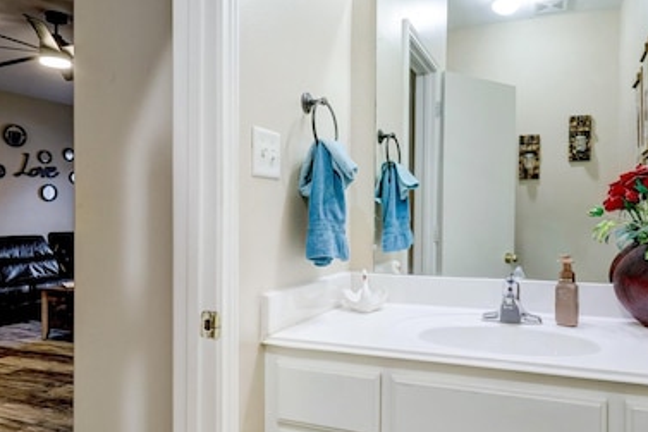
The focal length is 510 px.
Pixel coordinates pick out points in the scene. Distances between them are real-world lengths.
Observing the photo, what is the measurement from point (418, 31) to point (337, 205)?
807 mm

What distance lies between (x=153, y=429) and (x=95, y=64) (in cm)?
94

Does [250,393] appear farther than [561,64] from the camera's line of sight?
No

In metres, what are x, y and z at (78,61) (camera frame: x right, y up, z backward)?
(-0.65, 0.41, -1.37)

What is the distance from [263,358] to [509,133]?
1.11 meters

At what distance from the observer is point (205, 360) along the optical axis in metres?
1.17

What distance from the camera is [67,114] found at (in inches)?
284

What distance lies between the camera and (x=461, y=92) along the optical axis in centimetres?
180

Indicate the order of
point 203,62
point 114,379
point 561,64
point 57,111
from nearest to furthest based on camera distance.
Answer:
point 203,62
point 114,379
point 561,64
point 57,111

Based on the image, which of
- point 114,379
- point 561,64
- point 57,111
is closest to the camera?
point 114,379

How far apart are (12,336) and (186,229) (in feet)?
15.5

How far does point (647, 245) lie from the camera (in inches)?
52.7

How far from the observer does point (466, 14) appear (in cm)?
175

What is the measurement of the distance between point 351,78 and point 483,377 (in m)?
1.22

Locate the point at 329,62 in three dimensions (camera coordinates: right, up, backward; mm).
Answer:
(21, 528, -1732)

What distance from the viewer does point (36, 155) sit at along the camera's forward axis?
265 inches

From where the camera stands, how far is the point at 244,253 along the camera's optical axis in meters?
1.26

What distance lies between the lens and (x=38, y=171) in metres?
6.74

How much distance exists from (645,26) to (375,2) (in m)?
0.92

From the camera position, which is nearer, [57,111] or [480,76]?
[480,76]

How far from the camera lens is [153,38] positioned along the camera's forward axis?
1.27 m

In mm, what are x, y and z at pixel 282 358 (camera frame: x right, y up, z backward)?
(-101, -361, -1313)
